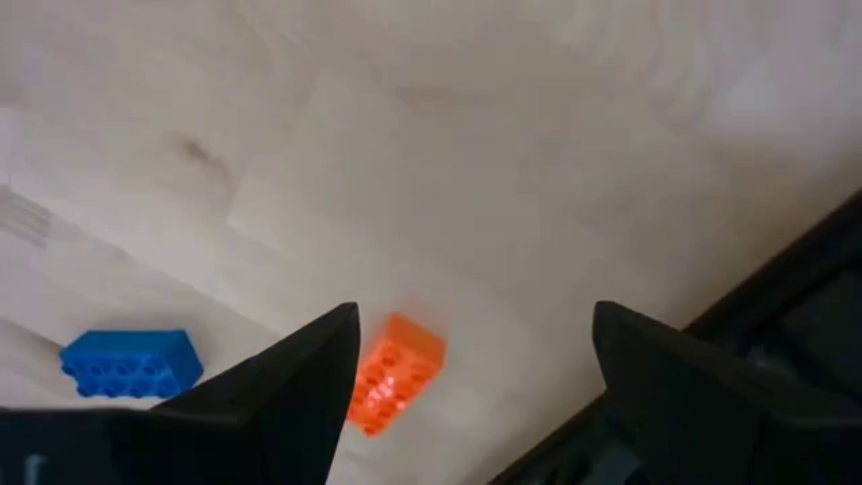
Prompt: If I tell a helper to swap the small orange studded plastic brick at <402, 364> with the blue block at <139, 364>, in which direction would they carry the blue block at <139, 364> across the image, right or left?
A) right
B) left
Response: A

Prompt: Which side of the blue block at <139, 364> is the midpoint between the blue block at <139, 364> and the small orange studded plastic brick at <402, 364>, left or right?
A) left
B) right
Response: B

